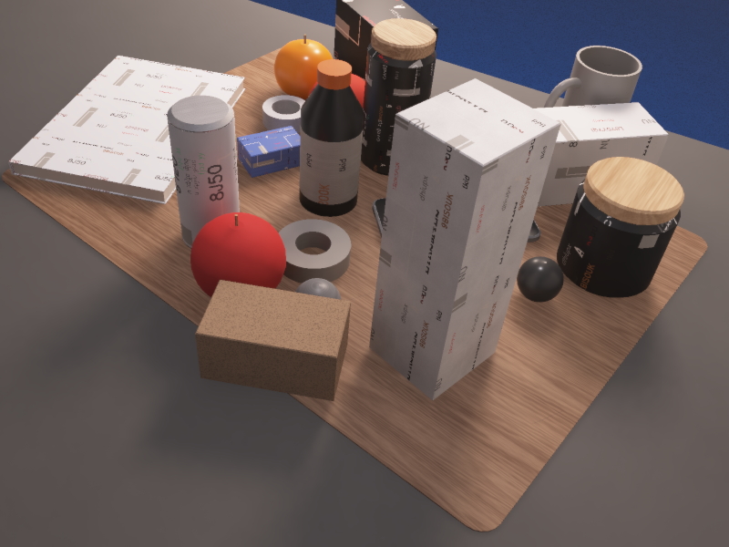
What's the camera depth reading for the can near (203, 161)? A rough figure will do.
Roughly 60 cm.
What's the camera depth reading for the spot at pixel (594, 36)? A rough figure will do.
Roughly 262 cm.
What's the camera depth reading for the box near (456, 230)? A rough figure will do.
Roughly 46 cm.
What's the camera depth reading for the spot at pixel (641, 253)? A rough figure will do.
Roughly 62 cm.
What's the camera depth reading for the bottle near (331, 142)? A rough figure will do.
Roughly 66 cm.
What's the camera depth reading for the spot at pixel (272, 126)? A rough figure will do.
Roughly 82 cm.
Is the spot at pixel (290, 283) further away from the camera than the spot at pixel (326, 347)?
Yes.
